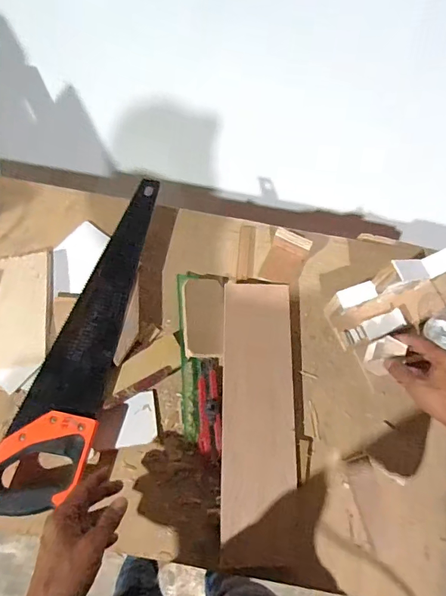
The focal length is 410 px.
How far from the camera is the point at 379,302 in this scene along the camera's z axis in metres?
0.658

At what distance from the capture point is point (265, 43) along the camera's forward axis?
100.2 cm

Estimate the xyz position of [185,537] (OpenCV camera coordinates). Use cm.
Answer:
(-4.9, 31.2, 53.4)

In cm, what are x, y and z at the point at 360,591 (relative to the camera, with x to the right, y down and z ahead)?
(17.9, 38.1, 53.3)

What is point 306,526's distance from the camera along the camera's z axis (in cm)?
55.6

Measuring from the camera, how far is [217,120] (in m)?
1.004

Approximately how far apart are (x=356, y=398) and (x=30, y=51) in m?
0.966

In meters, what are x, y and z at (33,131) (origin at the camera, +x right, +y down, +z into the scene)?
(-0.458, -0.402, 0.987)

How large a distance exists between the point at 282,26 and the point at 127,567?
1389 millimetres

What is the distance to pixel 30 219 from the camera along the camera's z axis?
0.702m

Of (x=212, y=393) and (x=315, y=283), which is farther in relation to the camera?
(x=315, y=283)

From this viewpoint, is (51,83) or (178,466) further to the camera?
(51,83)

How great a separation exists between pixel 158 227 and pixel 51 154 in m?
0.527

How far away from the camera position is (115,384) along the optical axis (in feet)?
1.919

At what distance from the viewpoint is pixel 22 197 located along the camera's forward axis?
710mm

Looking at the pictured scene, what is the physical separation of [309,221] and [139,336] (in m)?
0.636

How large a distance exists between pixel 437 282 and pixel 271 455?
410mm

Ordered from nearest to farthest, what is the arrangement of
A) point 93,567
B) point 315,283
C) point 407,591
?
point 93,567
point 407,591
point 315,283

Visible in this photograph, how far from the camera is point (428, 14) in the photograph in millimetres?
1045

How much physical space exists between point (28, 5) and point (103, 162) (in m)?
0.344

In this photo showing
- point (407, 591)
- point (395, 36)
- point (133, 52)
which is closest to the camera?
point (407, 591)

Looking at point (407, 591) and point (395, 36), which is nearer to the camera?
point (407, 591)

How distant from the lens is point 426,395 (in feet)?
1.666
